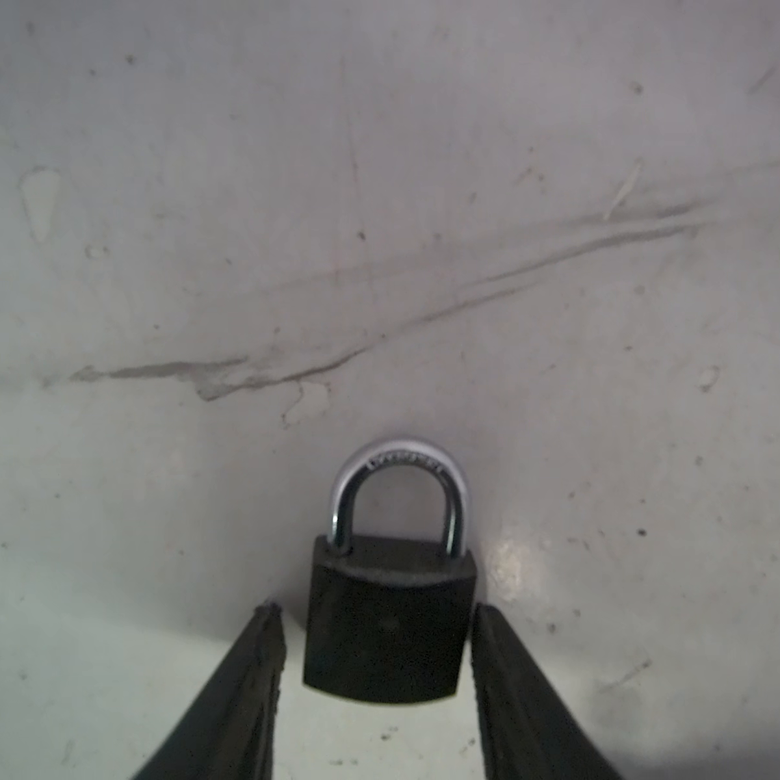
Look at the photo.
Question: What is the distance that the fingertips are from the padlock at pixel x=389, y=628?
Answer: 0.4 inches

